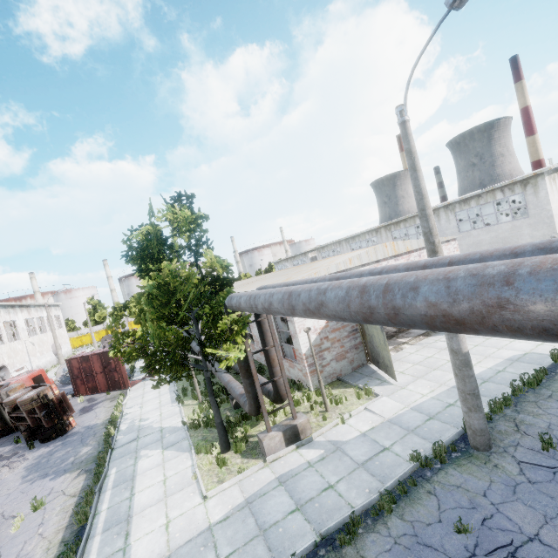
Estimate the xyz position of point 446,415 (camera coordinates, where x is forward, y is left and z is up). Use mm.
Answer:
(8812, -5301, -4310)

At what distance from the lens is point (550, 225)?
21094mm

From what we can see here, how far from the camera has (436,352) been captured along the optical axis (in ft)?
44.4

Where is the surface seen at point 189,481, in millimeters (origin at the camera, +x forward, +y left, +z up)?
(8805, 2820, -6397)

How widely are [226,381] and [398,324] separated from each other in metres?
12.1

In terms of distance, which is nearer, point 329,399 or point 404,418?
point 404,418

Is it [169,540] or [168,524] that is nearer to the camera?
[169,540]

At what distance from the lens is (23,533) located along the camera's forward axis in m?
8.41

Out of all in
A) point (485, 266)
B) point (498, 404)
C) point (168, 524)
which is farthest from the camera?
point (498, 404)

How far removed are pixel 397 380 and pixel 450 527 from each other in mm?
6549

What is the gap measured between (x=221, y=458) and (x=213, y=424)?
272cm

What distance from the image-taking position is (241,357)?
29.3 ft

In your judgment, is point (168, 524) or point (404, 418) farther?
point (404, 418)

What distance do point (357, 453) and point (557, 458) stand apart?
15.0 ft

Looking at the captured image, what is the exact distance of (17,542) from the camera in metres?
8.09

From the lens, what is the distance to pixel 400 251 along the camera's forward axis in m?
15.5

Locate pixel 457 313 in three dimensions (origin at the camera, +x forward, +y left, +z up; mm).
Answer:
(2170, -1387, -268)

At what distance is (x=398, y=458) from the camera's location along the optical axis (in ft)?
24.9

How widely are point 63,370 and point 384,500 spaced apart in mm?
31986

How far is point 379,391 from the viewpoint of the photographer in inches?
446

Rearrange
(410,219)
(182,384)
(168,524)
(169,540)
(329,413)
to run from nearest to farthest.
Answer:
(169,540) → (168,524) → (329,413) → (182,384) → (410,219)

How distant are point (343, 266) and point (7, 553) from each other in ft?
48.6

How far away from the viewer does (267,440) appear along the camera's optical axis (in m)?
8.95
